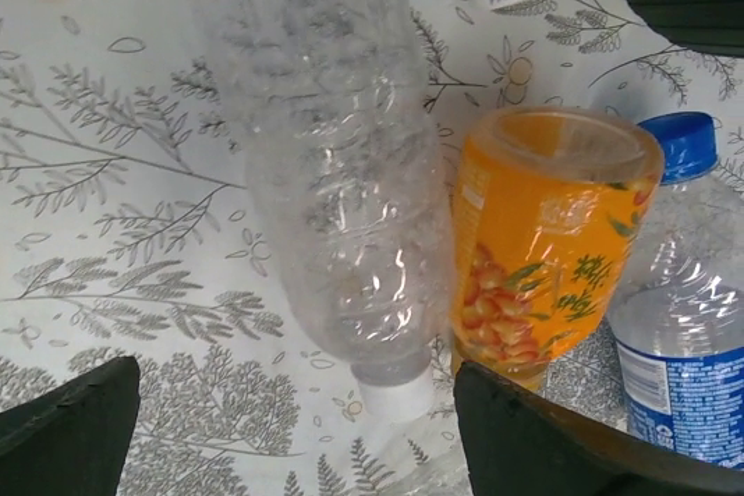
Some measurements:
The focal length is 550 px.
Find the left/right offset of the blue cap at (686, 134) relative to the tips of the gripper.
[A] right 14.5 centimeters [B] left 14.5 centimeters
A
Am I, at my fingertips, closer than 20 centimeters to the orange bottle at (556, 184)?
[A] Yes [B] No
A
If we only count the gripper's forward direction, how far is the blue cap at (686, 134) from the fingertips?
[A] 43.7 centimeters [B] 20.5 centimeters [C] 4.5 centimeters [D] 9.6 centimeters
D
